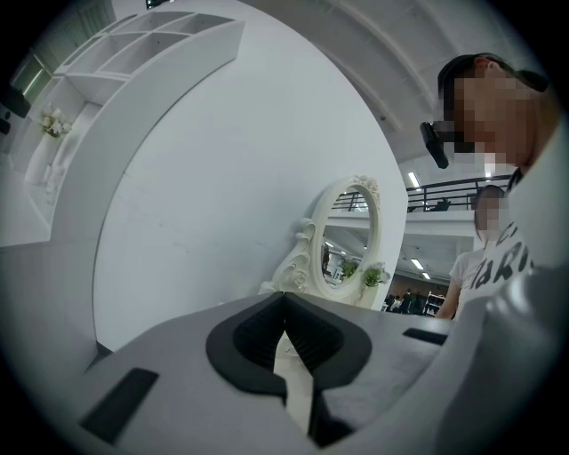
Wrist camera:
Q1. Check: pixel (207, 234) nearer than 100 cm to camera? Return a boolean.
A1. true

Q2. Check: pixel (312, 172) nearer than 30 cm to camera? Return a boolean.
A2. false

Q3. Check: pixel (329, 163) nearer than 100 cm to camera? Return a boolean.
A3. true

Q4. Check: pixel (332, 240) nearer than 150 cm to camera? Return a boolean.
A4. true

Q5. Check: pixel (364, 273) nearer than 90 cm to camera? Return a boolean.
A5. true

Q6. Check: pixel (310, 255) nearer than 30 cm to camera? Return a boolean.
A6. false

